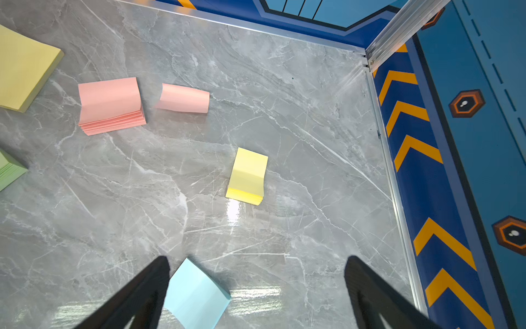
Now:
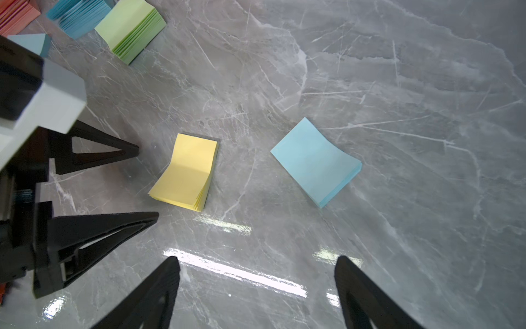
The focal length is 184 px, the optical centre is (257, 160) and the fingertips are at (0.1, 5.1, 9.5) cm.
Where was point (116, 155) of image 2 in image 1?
out of view
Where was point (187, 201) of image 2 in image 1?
out of view
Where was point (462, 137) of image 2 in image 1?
[293, 249]
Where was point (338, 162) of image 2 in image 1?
[216, 296]
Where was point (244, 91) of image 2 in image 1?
[128, 238]
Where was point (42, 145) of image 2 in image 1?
out of view
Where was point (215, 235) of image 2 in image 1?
out of view
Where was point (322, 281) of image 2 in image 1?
out of view
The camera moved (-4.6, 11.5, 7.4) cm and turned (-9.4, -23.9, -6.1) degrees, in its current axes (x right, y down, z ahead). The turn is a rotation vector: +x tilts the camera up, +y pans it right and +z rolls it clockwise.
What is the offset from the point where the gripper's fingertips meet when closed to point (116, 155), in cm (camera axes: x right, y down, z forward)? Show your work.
Same point in image 1: out of view, so can't triangulate
Estimated depth ≈ 21.7 cm
Right of the camera = (x - centre x) * depth / focal length = (116 - 257) * 21.7 / 184 = -16.6 cm
Down from the camera = (y - centre y) * depth / focal length = (155 - 160) * 21.7 / 184 = -0.6 cm
From the fingertips = (right, down, depth) - fingertips = (-16.6, -0.6, 21.7) - (0.1, 5.1, 9.5) = (-16.7, -5.7, 12.2) cm
Between the fingers? no
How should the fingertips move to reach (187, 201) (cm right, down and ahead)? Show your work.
Same point in image 1: out of view, so can't triangulate
Estimated depth ≈ 19.1 cm
Right of the camera ≈ -7.2 cm
Down from the camera ≈ 3.9 cm
From the fingertips = (right, down, depth) - fingertips = (-7.2, 3.9, 19.1) - (0.1, 5.1, 9.5) = (-7.3, -1.2, 9.6) cm
Between the fingers? no
